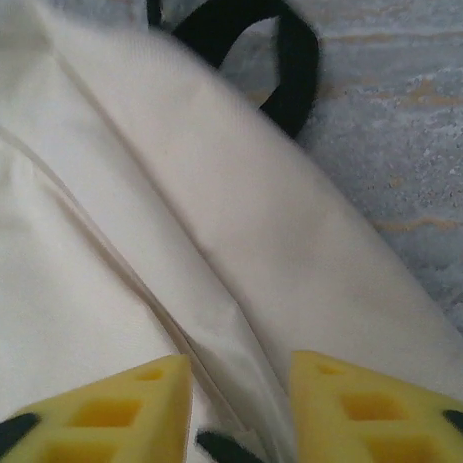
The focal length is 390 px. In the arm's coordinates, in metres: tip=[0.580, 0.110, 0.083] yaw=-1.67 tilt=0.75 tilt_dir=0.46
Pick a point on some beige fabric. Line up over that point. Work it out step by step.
Beige fabric: at (118, 217)
Spot straight below the gripper: (298, 347)
Offset right in the image ≈ -0.067 m
Offset up in the image ≈ 0.050 m
Image right, in the arm's axes = (cos(yaw), sin(yaw)) = (cos(-1.67), sin(-1.67)) = (-0.099, -0.995)
Image up, in the arm's axes = (-sin(yaw), cos(yaw)) = (0.995, -0.099)
Move = offset right × image right + offset up × image up = -0.067 × (-0.099, -0.995) + 0.050 × (0.995, -0.099) = (0.056, 0.062) m
Goal = tip + move = (0.580, 0.110) + (0.056, 0.062) = (0.636, 0.172) m
Length of the move = √(0.056² + 0.062²) = 0.084 m
Already lined up (within 0.02 m)? 0.084 ≥ 0.02, so no
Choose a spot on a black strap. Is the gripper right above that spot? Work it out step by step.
Black strap: at (213, 27)
Spot straight below the gripper: (298, 347)
Offset right in the image ≈ -0.034 m
Offset up in the image ≈ 0.135 m
Image right, in the arm's axes = (cos(yaw), sin(yaw)) = (cos(-1.67), sin(-1.67)) = (-0.099, -0.995)
Image up, in the arm's axes = (-sin(yaw), cos(yaw)) = (0.995, -0.099)
Move = offset right × image right + offset up × image up = -0.034 × (-0.099, -0.995) + 0.135 × (0.995, -0.099) = (0.138, 0.020) m
Goal = tip + move = (0.580, 0.110) + (0.138, 0.020) = (0.718, 0.130) m
Length of the move = √(0.138² + 0.020²) = 0.139 m
Lined up (within 0.02 m)? 0.139 ≥ 0.02, so no
